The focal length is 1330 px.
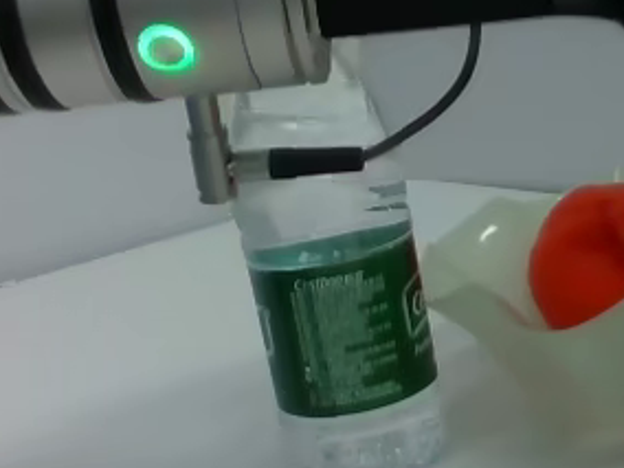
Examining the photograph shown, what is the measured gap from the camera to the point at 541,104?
2.818 feet

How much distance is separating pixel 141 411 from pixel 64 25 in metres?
0.286

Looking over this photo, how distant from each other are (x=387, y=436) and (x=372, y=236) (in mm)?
70

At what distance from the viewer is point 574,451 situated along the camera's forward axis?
0.459 m

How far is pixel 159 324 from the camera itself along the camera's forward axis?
744 millimetres

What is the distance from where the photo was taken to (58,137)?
929mm

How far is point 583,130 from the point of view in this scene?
2.728 ft

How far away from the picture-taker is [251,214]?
0.456 m

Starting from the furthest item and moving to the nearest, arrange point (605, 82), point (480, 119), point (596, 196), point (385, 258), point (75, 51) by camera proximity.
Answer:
point (480, 119) → point (605, 82) → point (596, 196) → point (385, 258) → point (75, 51)

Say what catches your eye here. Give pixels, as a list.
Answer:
- wide pale-green translucent fruit plate (493, 284)

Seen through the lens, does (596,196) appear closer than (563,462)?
No

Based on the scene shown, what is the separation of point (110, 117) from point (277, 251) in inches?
20.35

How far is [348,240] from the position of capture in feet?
1.460

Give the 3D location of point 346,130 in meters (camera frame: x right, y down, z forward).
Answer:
(0.011, -0.035, 0.449)

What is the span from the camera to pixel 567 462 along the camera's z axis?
0.452 metres

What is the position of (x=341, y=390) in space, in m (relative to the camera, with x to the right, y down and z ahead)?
(0.010, 0.053, 0.453)

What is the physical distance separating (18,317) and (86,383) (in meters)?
0.169

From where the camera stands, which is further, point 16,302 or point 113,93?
point 16,302
